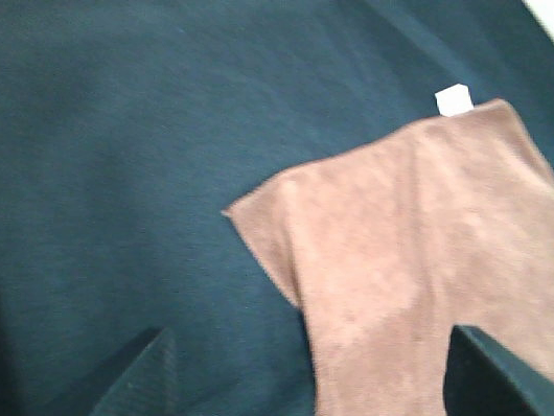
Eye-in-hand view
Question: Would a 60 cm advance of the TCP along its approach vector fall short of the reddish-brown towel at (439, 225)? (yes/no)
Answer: No

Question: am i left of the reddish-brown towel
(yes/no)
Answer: Yes

